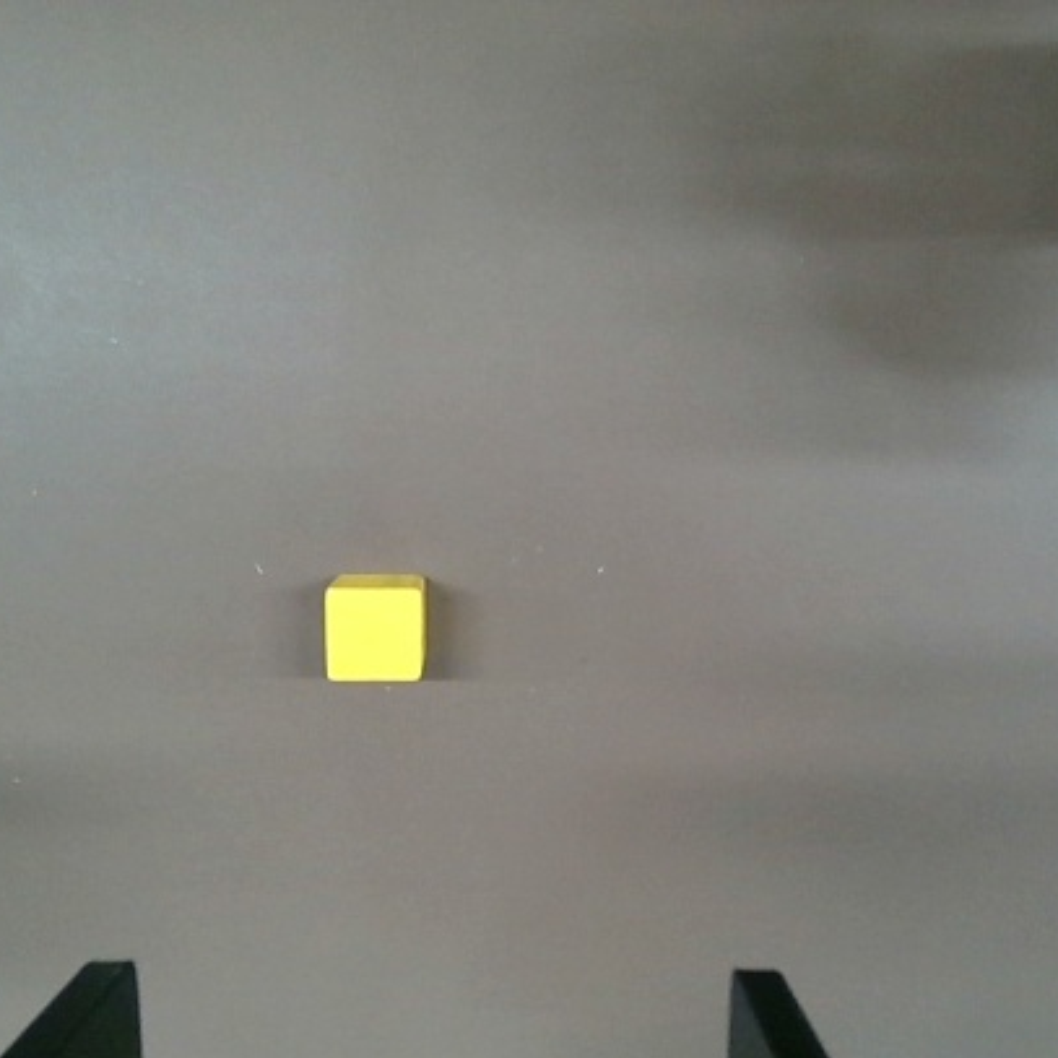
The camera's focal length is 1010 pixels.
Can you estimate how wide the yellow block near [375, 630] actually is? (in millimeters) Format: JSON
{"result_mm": 55}
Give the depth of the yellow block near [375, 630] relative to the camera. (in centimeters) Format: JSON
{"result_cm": 51.9}
